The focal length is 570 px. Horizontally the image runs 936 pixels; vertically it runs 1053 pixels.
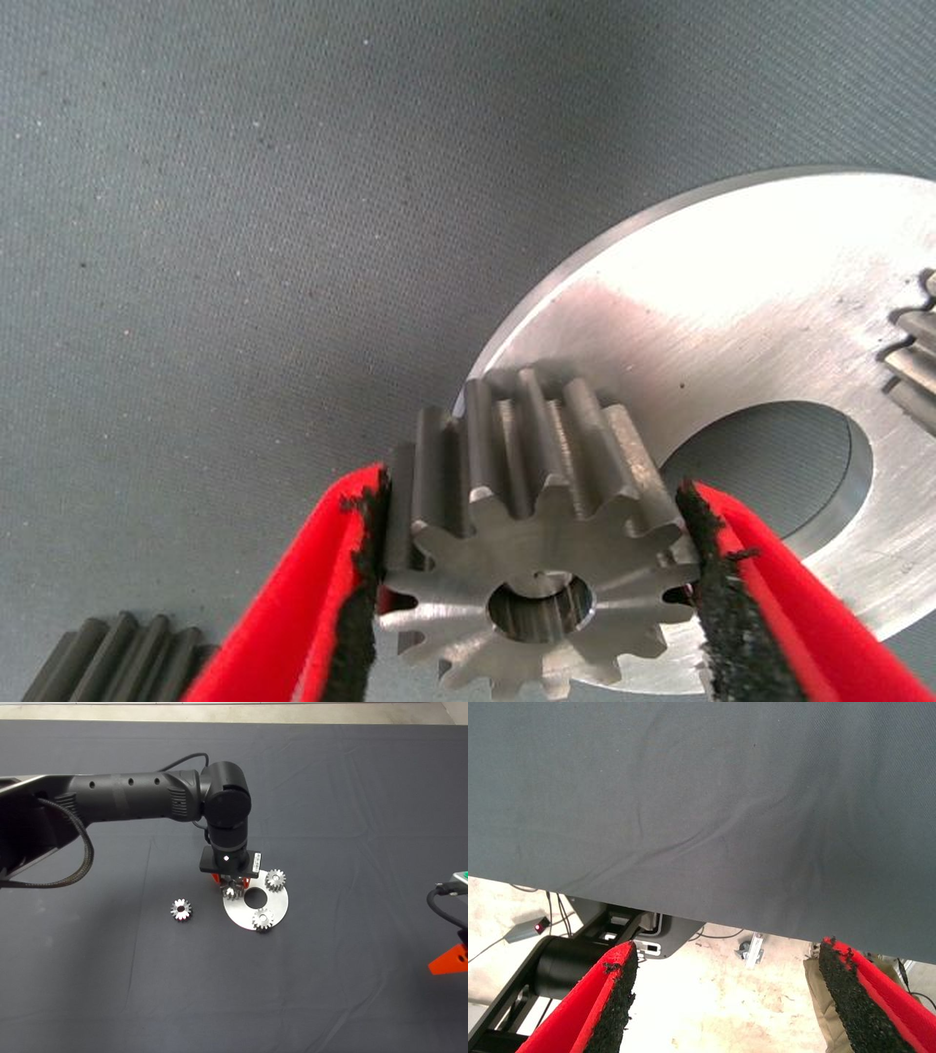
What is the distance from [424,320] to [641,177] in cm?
4.5

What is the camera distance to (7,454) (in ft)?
0.369

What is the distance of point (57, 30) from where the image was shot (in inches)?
3.20

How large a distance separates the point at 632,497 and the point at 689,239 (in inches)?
1.78

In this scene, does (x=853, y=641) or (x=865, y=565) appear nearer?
(x=853, y=641)

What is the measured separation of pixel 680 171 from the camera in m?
0.097

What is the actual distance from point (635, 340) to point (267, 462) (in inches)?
3.05

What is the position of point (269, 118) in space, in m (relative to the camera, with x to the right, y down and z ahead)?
(-0.032, -0.037, 0.088)

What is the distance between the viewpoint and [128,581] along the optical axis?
0.131 m

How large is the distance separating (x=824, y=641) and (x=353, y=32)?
100mm

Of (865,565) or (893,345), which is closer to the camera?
(893,345)

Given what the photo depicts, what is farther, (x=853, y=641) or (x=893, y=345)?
(x=893, y=345)

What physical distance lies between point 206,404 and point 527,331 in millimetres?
64

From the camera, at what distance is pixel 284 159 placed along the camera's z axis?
0.300 ft

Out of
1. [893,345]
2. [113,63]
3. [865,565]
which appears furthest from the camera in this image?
[865,565]

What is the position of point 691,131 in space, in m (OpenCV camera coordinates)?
(0.035, -0.038, 0.094)

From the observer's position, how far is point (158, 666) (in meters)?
0.132

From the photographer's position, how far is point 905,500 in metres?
0.126

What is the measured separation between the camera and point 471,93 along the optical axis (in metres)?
0.089

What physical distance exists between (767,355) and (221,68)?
104 millimetres

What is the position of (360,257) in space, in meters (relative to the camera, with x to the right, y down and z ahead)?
(-0.020, -0.018, 0.099)

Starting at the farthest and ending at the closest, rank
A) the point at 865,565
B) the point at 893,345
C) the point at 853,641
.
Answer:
the point at 865,565
the point at 893,345
the point at 853,641

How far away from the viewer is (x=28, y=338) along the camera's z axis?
0.102 meters
